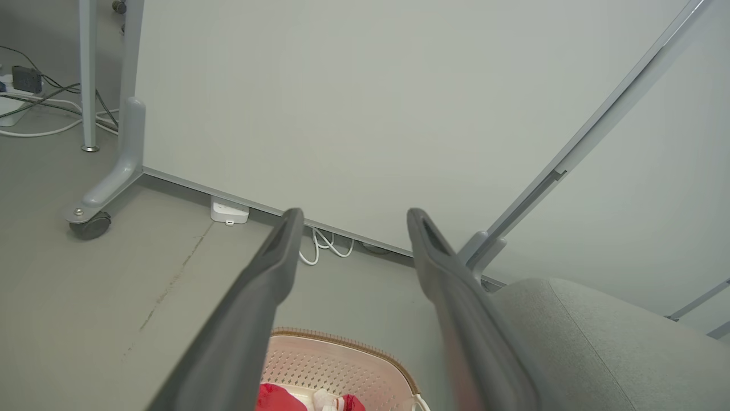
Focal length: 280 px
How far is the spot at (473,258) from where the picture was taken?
92.3 centimeters
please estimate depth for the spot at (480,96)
62.0 centimeters
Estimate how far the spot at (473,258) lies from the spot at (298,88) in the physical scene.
74.1 centimeters
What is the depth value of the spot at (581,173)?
75.2 centimeters
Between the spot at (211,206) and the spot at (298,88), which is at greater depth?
the spot at (211,206)
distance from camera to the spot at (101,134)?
78.2 centimeters
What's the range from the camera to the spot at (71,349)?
40.1 centimeters
